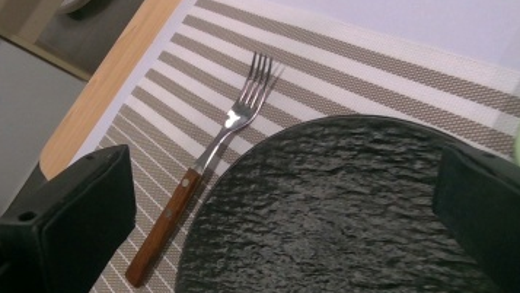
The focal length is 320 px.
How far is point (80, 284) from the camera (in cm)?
7.0
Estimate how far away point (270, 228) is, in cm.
20.0
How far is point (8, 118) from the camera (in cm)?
115.0
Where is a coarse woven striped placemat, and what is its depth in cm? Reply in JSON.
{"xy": [354, 70], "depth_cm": 22.5}
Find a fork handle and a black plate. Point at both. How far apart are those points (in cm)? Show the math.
Fork handle: at (149, 254), depth ~ 23.9 cm
Black plate: at (318, 236), depth ~ 18.9 cm
Offset across the image ~ 12.1 cm
Depth offset = 23.9 - 18.9 = 5.0 cm
Total distance = sqrt(offset across the image**2 + depth offset**2) = sqrt(12.1**2 + 5.0**2) = 13.1 cm
